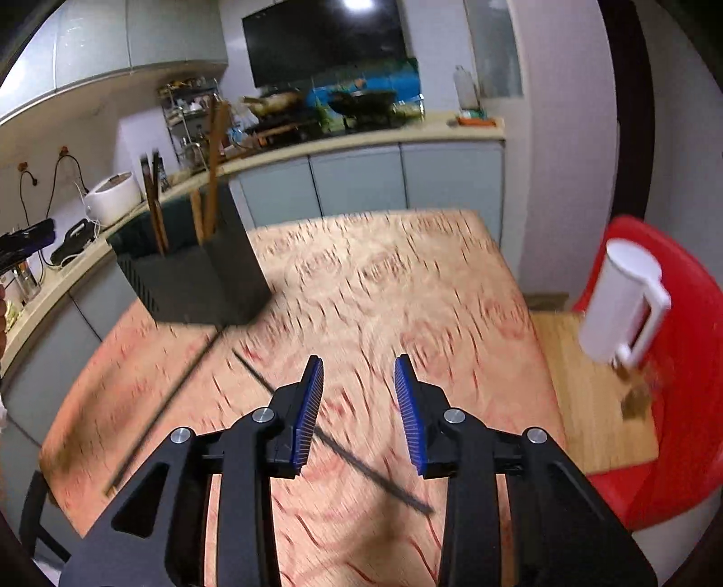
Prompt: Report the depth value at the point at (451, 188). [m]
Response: 0.953 m

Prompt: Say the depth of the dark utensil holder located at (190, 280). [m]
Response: 0.276 m

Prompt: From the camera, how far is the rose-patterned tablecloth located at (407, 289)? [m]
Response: 0.317 m

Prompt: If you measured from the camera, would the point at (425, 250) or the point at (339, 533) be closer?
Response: the point at (339, 533)

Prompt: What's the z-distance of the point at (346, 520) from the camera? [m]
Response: 0.139 m

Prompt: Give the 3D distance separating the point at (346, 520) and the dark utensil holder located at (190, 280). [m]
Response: 0.283 m

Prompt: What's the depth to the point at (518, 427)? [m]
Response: 0.166 m

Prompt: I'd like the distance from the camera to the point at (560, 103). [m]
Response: 0.448 m

